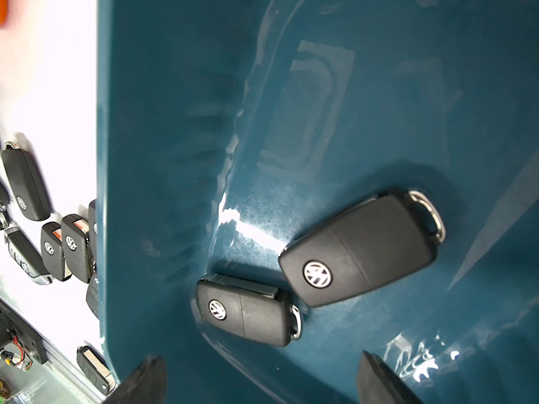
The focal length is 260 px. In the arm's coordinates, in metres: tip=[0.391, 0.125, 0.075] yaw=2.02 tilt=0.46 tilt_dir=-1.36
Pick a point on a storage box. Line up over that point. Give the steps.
Storage box: at (421, 88)
Going straight down, the gripper lands at: (297, 301)
Gap right in the image ≈ 0.038 m
Gap up in the image ≈ 0.090 m
Image right, in the arm's axes = (cos(yaw), sin(yaw)) = (cos(2.02), sin(2.02)) = (-0.434, 0.901)
Image up, in the arm's axes = (-sin(yaw), cos(yaw)) = (-0.901, -0.434)
Move = gap right · image right + gap up · image up = 0.038 · (-0.434, 0.901) + 0.090 · (-0.901, -0.434) = (-0.098, -0.005) m
Goal = tip + move = (0.391, 0.125) + (-0.098, -0.005) = (0.293, 0.120) m
Length of the move = √((-0.098)² + (-0.005)²) = 0.098 m
Lined up to begin with (within 0.02 m)? 0.098 ≥ 0.02, so no
